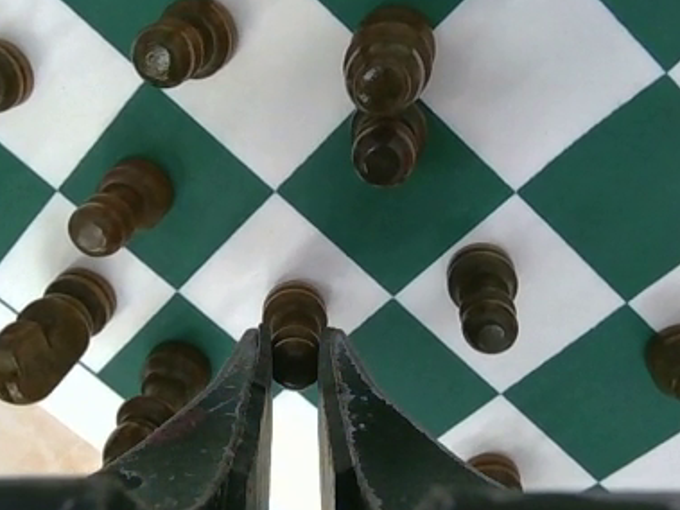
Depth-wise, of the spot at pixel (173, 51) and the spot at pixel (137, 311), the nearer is the spot at pixel (173, 51).
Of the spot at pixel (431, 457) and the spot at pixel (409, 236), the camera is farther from the spot at pixel (409, 236).
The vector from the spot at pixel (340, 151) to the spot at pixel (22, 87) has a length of 2.8 inches.
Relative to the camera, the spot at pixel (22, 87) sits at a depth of 5.9 inches.
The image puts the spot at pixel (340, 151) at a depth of 6.0 inches.
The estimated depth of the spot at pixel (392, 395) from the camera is 7.0 inches.
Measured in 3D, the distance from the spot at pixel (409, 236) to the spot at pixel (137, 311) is 2.8 inches.
